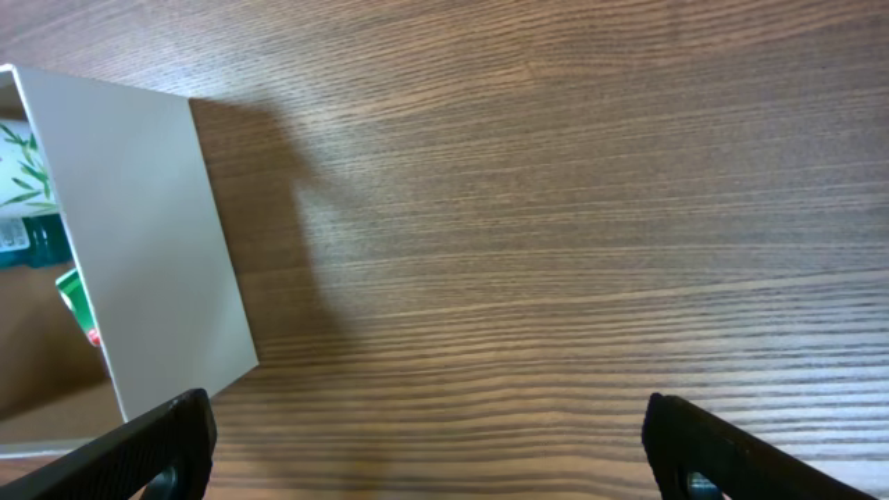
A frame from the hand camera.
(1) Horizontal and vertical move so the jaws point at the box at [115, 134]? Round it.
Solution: left: 17 cm and up: 3 cm
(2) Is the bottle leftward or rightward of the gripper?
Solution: left
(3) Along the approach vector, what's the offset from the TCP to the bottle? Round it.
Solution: about 19 cm
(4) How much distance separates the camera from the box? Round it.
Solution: about 23 cm
